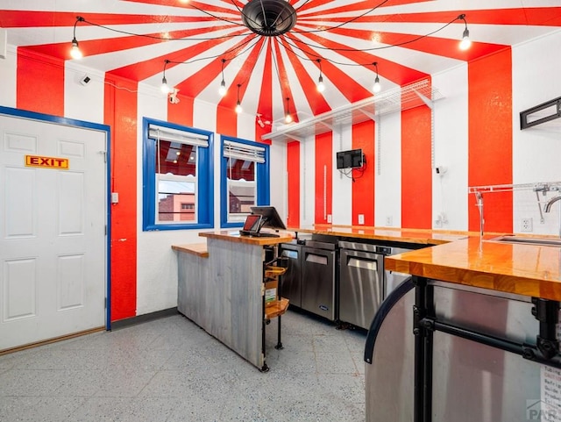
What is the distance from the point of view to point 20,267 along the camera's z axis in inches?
104

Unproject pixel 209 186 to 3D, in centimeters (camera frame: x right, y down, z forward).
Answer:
(-104, -36, 393)

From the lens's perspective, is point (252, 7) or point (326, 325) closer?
point (252, 7)

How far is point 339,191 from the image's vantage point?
13.6 ft

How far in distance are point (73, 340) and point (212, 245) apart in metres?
1.78

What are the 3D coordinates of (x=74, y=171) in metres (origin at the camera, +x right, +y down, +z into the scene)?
(-2.21, -0.42, 2.90)

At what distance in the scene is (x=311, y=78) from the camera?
126 inches

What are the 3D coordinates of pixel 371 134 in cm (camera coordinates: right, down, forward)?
(127, -107, 379)

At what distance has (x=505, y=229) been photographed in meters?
2.60

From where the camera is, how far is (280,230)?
9.07 ft

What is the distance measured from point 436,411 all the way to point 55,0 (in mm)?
3425

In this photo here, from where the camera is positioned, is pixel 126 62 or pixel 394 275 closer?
pixel 394 275

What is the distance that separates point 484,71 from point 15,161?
473 cm

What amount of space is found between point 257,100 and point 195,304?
9.31ft

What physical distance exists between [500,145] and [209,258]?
3.13m

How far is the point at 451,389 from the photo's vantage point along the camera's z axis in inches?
41.9

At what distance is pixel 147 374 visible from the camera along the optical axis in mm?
2221

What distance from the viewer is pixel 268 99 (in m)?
3.82

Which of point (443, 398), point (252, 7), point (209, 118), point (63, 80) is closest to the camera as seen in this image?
point (443, 398)

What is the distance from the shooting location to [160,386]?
206 cm

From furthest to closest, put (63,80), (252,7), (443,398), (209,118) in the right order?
(209,118) → (63,80) → (252,7) → (443,398)

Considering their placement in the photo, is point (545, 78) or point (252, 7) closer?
point (252, 7)

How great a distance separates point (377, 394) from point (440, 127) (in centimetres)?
293
